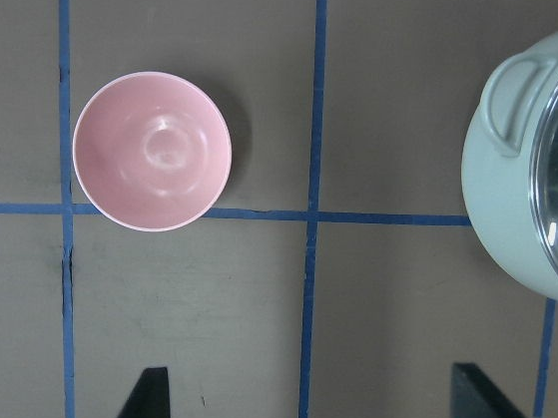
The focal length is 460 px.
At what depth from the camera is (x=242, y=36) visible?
42.7 cm

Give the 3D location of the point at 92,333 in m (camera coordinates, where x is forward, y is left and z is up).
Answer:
(0.459, 0.187, -0.125)

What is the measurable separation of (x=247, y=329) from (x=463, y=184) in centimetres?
24.9

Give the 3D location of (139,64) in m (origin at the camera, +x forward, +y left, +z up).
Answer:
(0.430, 0.131, 0.136)

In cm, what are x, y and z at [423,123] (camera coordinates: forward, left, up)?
(43.7, -13.6, 8.1)

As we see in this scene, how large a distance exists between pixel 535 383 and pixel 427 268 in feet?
0.535

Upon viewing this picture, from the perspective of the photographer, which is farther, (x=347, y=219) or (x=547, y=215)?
(x=347, y=219)

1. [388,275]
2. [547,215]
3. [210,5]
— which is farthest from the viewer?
[388,275]

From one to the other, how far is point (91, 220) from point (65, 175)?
0.050 m

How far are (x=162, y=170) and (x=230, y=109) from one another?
8.6 centimetres

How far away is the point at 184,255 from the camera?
451 mm

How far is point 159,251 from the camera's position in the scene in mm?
450

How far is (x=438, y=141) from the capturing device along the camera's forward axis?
0.439 metres

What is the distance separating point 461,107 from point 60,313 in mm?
438

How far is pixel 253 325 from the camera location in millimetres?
459

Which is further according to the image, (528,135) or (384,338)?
(384,338)

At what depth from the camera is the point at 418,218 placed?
447mm

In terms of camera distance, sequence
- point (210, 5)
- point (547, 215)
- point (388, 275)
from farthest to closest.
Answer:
1. point (388, 275)
2. point (210, 5)
3. point (547, 215)

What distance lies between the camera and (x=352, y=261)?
1.482 ft

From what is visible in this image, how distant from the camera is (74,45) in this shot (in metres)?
0.428

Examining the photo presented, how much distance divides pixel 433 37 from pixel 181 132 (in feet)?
0.819

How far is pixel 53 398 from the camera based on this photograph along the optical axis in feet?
1.533

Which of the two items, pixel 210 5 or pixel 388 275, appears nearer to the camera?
pixel 210 5
